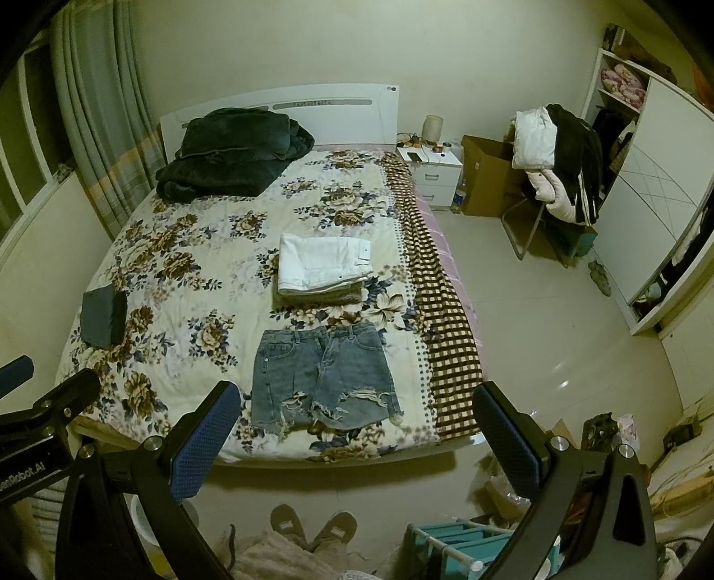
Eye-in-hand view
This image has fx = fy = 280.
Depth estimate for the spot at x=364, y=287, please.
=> The range from the camera to the spot at x=364, y=287 is 104.1 centimeters.
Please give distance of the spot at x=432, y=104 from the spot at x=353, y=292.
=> From the spot at x=432, y=104 to the spot at x=353, y=292 it is 185.9 centimeters.
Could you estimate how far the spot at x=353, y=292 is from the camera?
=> The camera sees the spot at x=353, y=292 at a depth of 99.1 centimeters.
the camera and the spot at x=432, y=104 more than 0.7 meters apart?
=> yep
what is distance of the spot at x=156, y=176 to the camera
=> The camera is separated from the spot at x=156, y=176 by 135.8 centimeters.
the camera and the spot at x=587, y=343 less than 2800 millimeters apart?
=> yep
